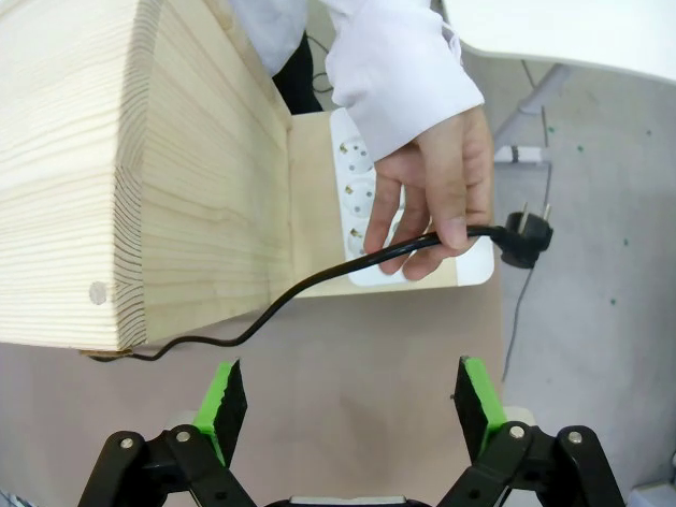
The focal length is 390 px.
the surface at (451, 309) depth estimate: 433 mm.
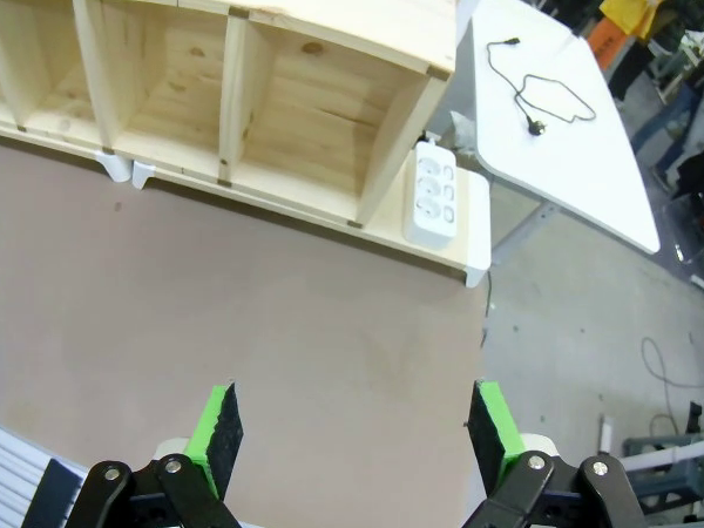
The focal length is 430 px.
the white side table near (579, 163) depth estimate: 979 mm.
